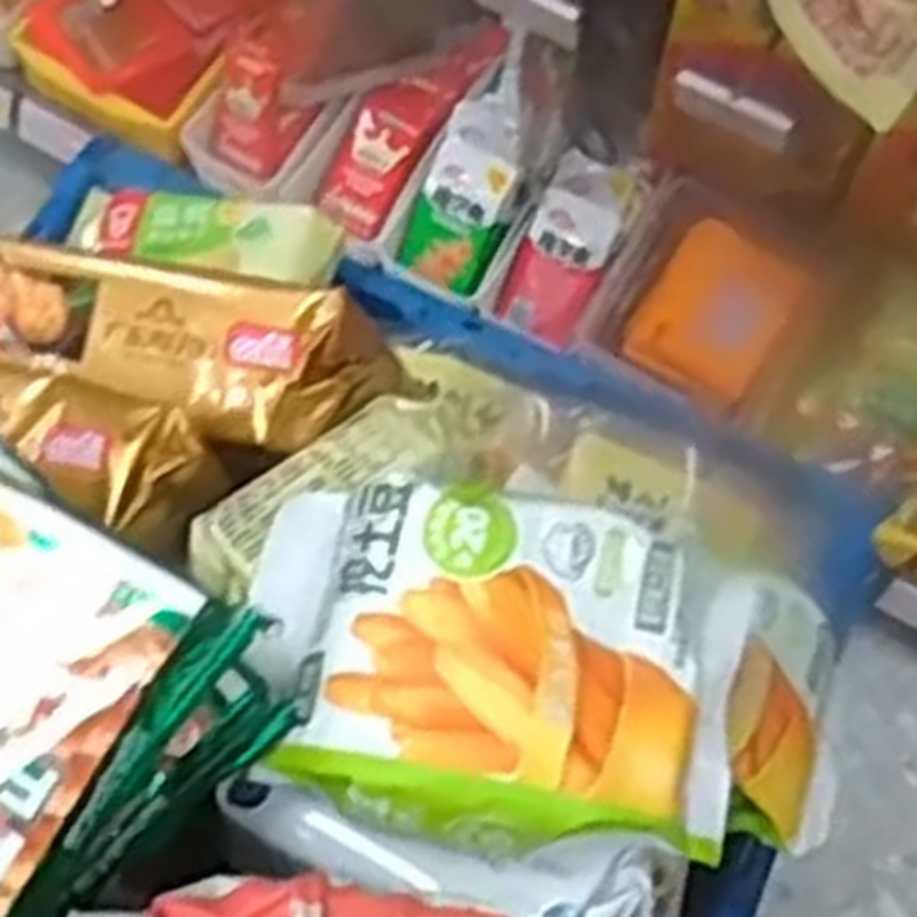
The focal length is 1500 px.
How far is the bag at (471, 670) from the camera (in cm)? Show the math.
Edge pixels: (249, 596), (737, 658)
Real span ≈ 16.2 cm
Span in pixels = √((737 − 249)² + (658 − 596)²) = 492 px
Distance = focal length × real span / span in pixels = 1500 × 16.2 / 492 = 49.4 cm
